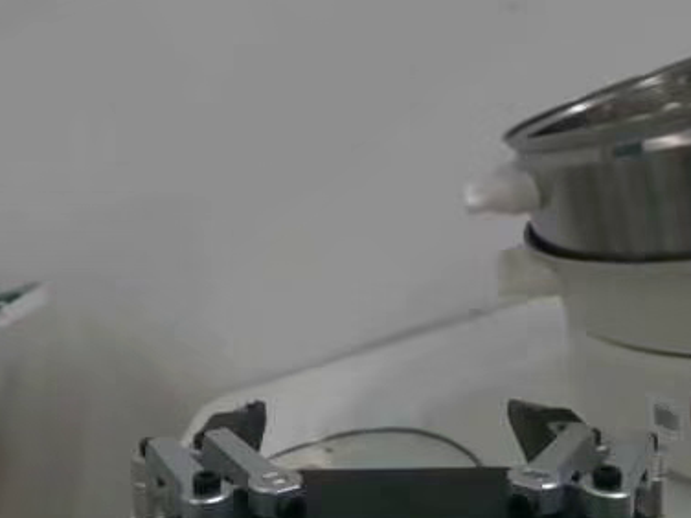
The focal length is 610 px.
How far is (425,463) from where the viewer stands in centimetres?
46.8

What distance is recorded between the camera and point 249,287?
2.457 ft

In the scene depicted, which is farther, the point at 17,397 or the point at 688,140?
the point at 17,397

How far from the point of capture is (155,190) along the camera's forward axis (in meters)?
0.73

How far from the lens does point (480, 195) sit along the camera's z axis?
1.264ft

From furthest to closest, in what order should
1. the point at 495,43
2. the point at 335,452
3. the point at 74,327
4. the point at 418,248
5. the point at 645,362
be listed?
1. the point at 74,327
2. the point at 418,248
3. the point at 495,43
4. the point at 335,452
5. the point at 645,362

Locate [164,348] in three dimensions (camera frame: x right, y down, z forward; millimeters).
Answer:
(-232, 114, 776)

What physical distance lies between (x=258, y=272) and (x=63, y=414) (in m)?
0.34

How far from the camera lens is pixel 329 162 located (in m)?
0.70

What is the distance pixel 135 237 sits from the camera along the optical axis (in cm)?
74.3

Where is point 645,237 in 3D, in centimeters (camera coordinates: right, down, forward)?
(15.4, -1.1, 30.5)

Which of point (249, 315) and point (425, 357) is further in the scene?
point (249, 315)

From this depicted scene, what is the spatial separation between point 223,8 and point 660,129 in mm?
530

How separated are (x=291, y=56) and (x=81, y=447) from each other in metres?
0.58

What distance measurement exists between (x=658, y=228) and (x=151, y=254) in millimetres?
598

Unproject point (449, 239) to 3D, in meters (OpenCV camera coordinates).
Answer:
(0.123, -0.023, 0.716)

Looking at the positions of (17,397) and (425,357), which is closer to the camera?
(425,357)

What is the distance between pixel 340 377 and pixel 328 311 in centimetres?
9.4

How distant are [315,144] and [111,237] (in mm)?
278

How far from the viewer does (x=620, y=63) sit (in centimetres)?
65.2

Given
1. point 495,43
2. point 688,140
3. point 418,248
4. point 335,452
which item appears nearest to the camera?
point 688,140

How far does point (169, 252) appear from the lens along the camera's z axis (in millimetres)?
745

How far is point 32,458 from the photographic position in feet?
2.72
